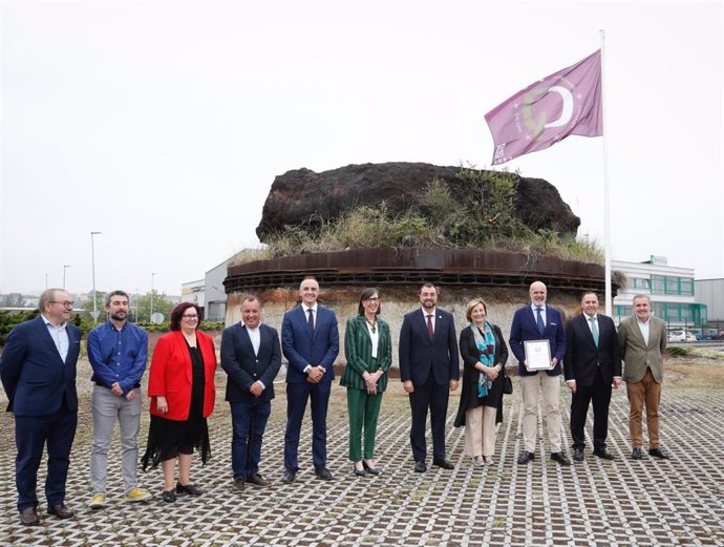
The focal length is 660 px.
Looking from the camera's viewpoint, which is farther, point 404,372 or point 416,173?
point 416,173

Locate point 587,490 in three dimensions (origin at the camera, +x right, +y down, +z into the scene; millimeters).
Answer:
(1798, 1736, 5242)

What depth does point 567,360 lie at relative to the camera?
6.57 m

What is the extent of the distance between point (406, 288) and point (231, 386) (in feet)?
21.1

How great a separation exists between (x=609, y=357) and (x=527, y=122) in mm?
6606

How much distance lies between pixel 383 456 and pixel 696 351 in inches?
582

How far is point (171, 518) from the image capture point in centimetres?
462

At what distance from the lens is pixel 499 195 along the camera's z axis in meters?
13.3

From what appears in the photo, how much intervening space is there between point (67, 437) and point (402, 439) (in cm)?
362

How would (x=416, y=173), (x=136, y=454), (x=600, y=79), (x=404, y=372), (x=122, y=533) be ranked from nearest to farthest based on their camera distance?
(x=122, y=533)
(x=136, y=454)
(x=404, y=372)
(x=600, y=79)
(x=416, y=173)

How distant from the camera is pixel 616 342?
6.64 meters

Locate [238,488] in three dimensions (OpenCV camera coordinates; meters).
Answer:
(-1.00, 1.75, 5.33)

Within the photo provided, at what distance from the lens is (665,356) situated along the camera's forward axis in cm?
1780

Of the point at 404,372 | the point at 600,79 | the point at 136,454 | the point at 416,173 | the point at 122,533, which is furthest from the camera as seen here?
the point at 416,173

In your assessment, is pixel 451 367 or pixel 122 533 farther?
pixel 451 367

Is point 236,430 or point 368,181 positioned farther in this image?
point 368,181

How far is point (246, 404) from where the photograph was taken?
5.58 metres

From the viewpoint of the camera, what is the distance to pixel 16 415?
15.4ft

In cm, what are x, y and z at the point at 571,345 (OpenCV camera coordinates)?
(211, 73, 662)

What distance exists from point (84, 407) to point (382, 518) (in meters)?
6.87

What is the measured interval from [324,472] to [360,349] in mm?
1154

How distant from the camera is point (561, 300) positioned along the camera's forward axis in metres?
12.4

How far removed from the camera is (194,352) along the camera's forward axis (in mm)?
5293
